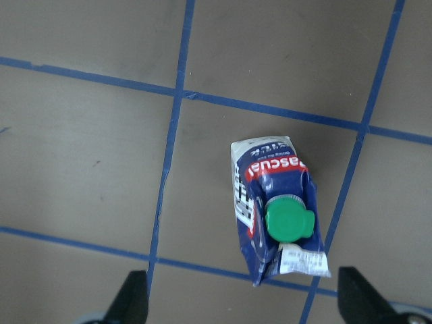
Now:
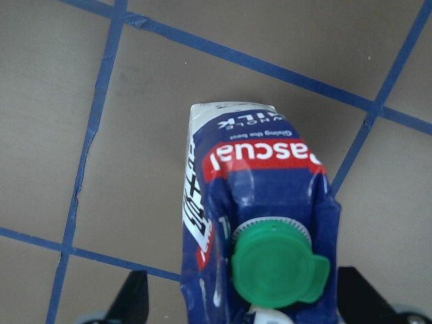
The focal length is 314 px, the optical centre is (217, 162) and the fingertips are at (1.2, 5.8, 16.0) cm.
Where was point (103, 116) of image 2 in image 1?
[173, 159]
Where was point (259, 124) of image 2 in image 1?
[272, 150]
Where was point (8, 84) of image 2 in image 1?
[111, 146]
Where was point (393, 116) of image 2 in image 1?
[377, 131]
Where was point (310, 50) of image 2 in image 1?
[307, 96]
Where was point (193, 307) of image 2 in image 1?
[249, 257]
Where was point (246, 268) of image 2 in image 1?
[273, 221]
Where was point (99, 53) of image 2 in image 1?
[168, 119]
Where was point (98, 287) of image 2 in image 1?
[176, 287]
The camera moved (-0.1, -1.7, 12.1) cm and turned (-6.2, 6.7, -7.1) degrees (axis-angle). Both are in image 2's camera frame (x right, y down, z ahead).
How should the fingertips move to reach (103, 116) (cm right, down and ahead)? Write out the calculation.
Same point in image 1: (173, 159)
Lens distortion: small
Corrected for the turn = (173, 159) rotated by (6.2, -6.7, 7.1) degrees = (137, 116)
Parallax in x = 137 - 103 = 34 px
Pixels from centre = 137 - 217 = -80 px
Depth = (focal length * move right - pixels from centre * move ahead) / parallax = (314 * (-0.1) - (-80) * 12.1) / 34 = (-31.4 - (-968)) / 34 = 936.6 / 34 = 27.5 cm
Right of the camera = (x - centre x) * depth / focal length = (103 - 217) * 27.5 / 314 = -10.0 cm
Down from the camera = (y - centre y) * depth / focal length = (116 - 162) * 27.5 / 314 = -4.0 cm
Offset = (right, down, depth) - fingertips = (-10.0, -4.0, 27.5) - (1.2, 5.8, 16.0) = (-11.2, -9.8, 11.5) cm
Between the fingers? no
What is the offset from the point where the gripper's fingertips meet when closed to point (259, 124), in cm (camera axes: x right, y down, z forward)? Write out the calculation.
Same point in image 1: (272, 150)
Lens distortion: small
Corrected for the turn = (272, 150) rotated by (6.2, -6.7, 7.1) degrees = (238, 121)
Parallax in x = 238 - 259 = -21 px
Pixels from centre = 238 - 217 = 21 px
Depth = (focal length * move right - pixels from centre * move ahead) / parallax = (314 * (-0.1) - 21 * 12.1) / (-21) = (-31.4 - 254.1) / (-21) = -285.5 / (-21) = 13.6 cm
Right of the camera = (x - centre x) * depth / focal length = (259 - 217) * 13.6 / 314 = 1.8 cm
Down from the camera = (y - centre y) * depth / focal length = (124 - 162) * 13.6 / 314 = -1.6 cm
Offset = (right, down, depth) - fingertips = (1.8, -1.6, 13.6) - (1.2, 5.8, 16.0) = (0.6, -7.4, -2.4) cm
Between the fingers? no
